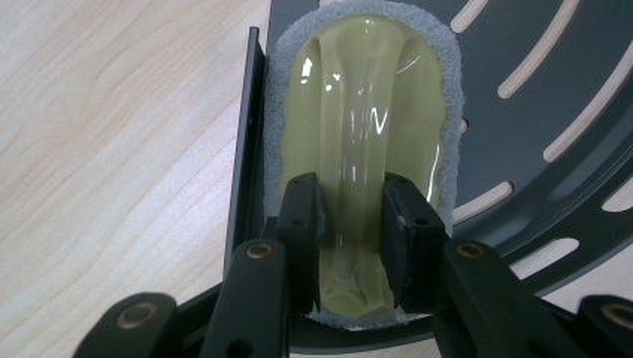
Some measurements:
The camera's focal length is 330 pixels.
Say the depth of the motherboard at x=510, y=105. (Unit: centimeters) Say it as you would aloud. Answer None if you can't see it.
None
Is a sponge in the frame?
Yes
